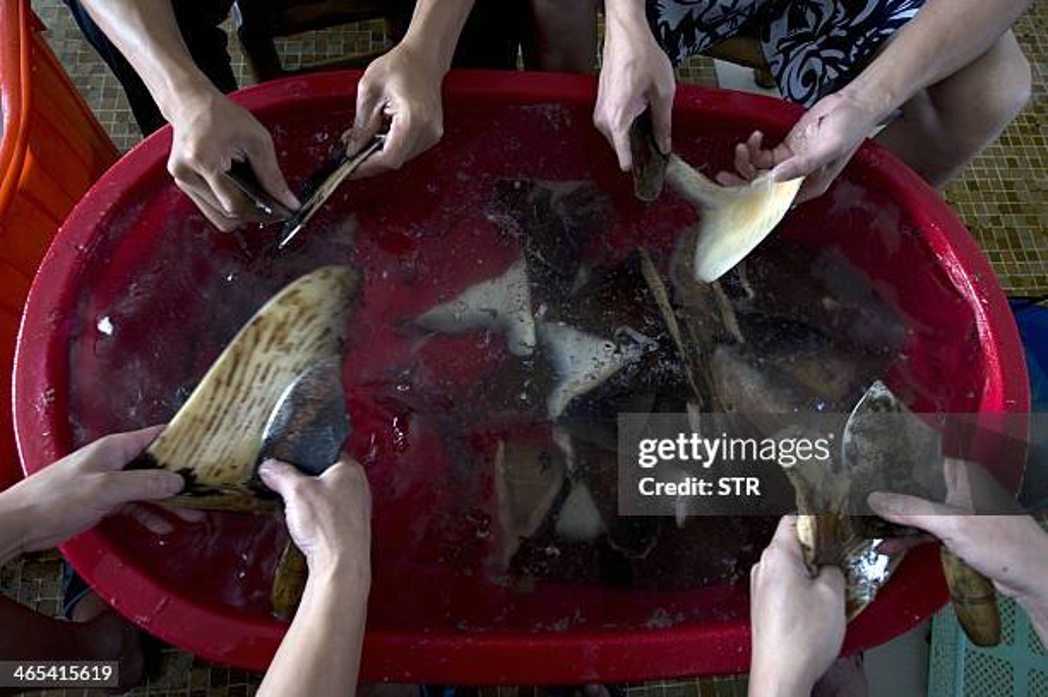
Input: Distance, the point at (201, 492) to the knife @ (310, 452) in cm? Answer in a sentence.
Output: A straight line from the point at (201, 492) to the knife @ (310, 452) would be 11 centimeters long.
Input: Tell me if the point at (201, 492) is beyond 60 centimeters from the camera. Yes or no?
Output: Yes.
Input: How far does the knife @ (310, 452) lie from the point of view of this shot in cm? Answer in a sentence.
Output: The knife @ (310, 452) lies at roughly 127 centimeters from the camera.
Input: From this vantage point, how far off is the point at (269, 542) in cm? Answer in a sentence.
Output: The point at (269, 542) has a depth from the camera of 134 centimeters.
